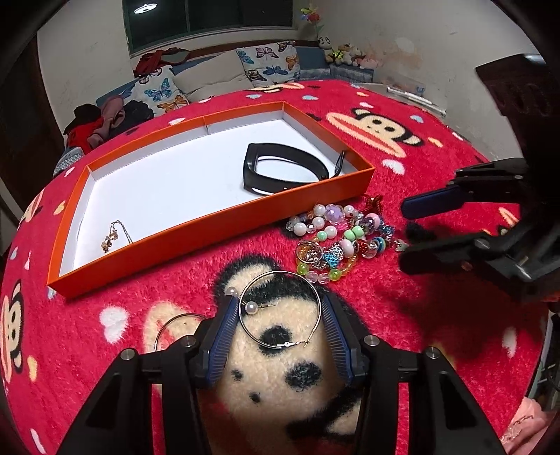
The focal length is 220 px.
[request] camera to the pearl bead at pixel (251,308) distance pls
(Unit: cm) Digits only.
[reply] 12.4
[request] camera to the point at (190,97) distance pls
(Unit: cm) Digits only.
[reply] 124.1
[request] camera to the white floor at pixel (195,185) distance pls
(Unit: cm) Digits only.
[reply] 19.2
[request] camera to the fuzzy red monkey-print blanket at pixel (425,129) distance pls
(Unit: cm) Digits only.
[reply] 30.1
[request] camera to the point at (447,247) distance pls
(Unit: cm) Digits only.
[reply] 8.5
